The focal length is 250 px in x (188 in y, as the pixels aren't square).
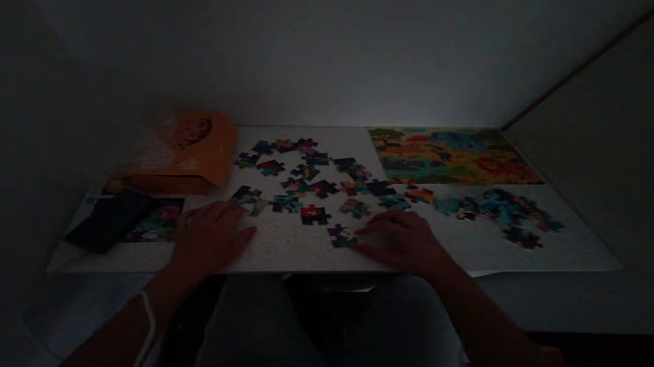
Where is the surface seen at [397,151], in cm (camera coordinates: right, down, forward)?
(14.1, -8.2, 61.1)

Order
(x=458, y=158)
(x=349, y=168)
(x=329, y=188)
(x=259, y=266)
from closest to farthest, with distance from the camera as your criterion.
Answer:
1. (x=259, y=266)
2. (x=329, y=188)
3. (x=349, y=168)
4. (x=458, y=158)

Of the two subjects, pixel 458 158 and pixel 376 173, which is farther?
pixel 458 158

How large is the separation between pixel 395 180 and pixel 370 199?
0.084m

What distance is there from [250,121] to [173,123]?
18.6 cm

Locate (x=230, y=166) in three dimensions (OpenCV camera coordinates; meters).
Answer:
(-0.187, -0.047, 0.476)

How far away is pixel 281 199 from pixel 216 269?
0.654 ft

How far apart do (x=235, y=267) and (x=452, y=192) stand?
1.452ft

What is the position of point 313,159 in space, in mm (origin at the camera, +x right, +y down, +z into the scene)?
(-31, -62, 544)

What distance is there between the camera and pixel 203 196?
0.415m

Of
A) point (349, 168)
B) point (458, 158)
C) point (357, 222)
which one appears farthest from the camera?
point (458, 158)

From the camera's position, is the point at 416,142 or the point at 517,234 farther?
the point at 416,142

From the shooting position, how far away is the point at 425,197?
1.713 ft

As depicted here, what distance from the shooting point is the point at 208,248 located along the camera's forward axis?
0.309 m

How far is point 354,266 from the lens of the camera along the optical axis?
1.224 ft

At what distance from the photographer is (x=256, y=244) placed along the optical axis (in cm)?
36.5

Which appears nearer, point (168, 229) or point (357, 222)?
point (168, 229)

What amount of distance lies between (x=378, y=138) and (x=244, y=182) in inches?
13.27

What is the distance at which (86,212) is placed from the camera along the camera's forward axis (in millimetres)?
334

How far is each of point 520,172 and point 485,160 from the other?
0.070 meters

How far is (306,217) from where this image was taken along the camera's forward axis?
0.429 metres

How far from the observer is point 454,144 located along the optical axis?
2.188ft

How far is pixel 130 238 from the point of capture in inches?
12.65
